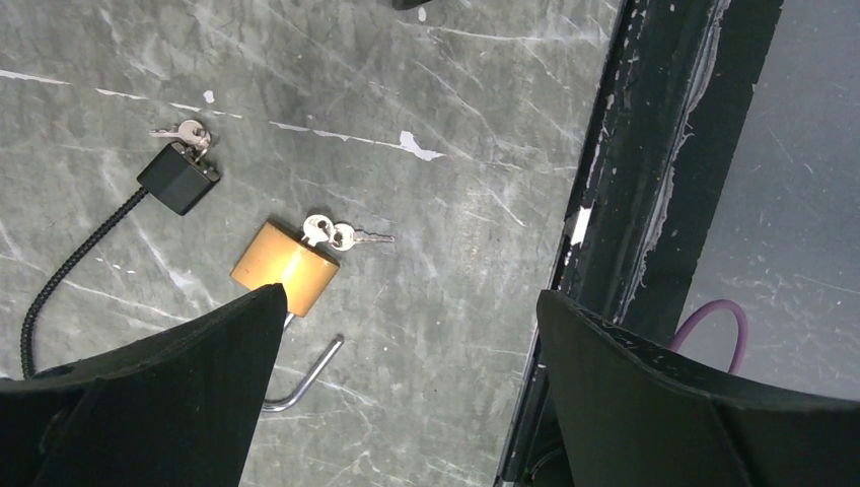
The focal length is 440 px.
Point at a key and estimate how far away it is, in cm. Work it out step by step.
Position in the image: (348, 235)
Opposite edges: (332, 237), (393, 237)
Size in the image = 393 - 332 = 61 px
Physical size ≈ 4.3 cm
Depth = focal length * physical size / size in the image = 440 * 4.3 / 61 = 31.0 cm
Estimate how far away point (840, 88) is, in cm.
34.5
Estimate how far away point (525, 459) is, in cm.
37.8
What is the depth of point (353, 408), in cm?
34.1
